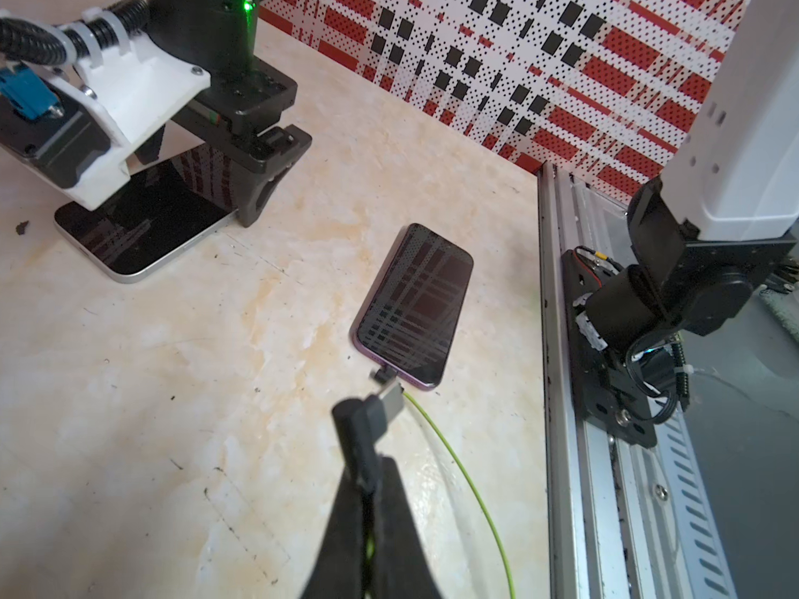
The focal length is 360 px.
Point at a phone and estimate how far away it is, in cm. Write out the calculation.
Position in the image: (402, 329)
Endpoints: (374, 282), (456, 323)
Size in the image = √((456 − 374)² + (323 − 282)²) = 92 px
Real size ≈ 7.4 cm
Depth = focal length × real size / size in the image = 360 × 7.4 / 92 = 29.0 cm
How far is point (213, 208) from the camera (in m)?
0.28
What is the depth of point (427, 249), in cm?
33.5
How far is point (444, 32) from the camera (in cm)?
51.3
